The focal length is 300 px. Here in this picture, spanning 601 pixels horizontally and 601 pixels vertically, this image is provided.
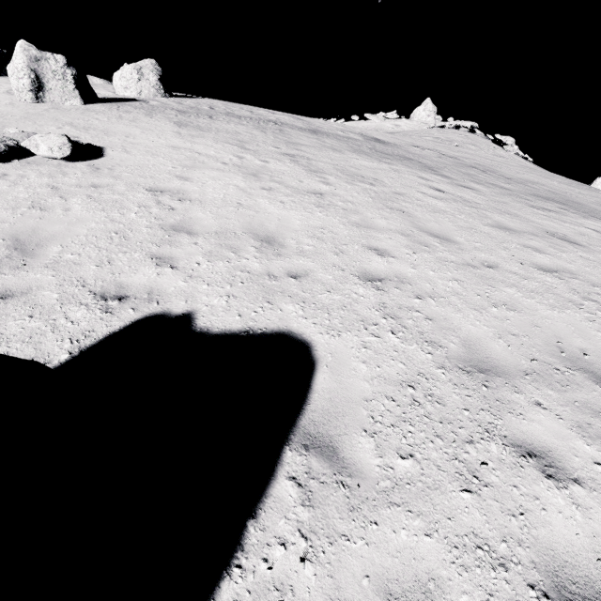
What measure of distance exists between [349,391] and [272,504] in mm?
1419

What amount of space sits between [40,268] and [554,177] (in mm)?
25629

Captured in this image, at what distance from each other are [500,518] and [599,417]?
6.89ft

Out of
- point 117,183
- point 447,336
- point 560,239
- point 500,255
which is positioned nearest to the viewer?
point 447,336

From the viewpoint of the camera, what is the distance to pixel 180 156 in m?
9.93

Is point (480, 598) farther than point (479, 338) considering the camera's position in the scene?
No

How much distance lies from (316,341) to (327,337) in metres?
0.17

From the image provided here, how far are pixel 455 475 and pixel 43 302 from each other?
5.51 m

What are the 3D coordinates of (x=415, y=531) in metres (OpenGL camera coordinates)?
(0.97, -1.94, -2.53)

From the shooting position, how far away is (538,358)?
4.25 metres

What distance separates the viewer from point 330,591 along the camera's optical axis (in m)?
2.21

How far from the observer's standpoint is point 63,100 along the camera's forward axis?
48.1 ft

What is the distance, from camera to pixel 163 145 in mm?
10750

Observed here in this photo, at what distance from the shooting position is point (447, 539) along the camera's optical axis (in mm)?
2506

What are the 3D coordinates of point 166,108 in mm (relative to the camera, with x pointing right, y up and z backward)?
(-7369, 10574, -16547)

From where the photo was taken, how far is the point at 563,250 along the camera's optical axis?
7.56m

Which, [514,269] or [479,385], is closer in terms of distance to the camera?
[479,385]

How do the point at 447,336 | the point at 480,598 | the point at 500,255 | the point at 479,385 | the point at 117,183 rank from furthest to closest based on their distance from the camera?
the point at 117,183 > the point at 500,255 > the point at 447,336 > the point at 479,385 > the point at 480,598

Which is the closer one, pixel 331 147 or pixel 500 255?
pixel 500 255

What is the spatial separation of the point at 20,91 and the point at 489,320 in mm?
20827

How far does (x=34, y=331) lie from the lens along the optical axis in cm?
381

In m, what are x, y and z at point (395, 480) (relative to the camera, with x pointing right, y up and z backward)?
(0.89, -1.69, -2.82)

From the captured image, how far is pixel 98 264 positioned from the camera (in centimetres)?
496
